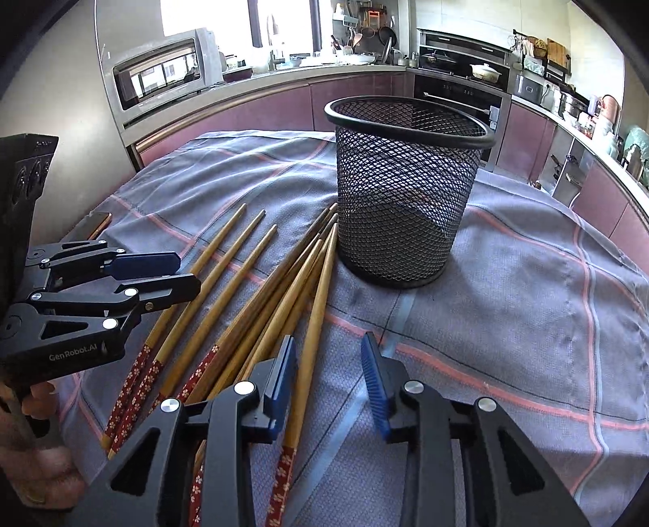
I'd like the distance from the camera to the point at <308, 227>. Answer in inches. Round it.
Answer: Around 7 in
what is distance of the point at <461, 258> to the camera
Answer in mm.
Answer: Around 163 mm
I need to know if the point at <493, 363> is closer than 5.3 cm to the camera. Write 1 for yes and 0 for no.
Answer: 0
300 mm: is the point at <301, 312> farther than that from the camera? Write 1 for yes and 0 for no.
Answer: 0
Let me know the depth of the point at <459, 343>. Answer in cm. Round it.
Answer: Around 12 cm
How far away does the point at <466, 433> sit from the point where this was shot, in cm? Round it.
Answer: Around 6 cm
